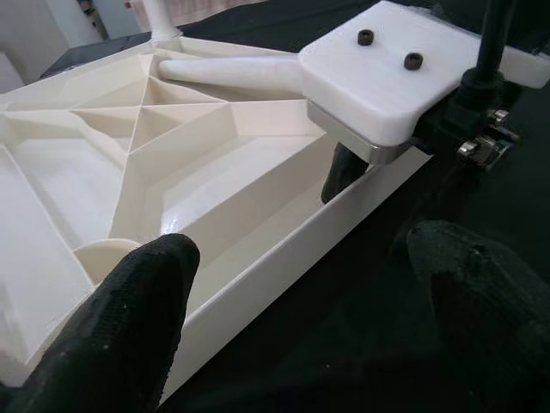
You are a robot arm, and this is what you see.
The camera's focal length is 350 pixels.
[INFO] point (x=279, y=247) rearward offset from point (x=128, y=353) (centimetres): 9.0
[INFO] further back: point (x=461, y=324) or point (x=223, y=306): point (x=223, y=306)
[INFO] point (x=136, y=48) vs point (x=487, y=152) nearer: point (x=487, y=152)
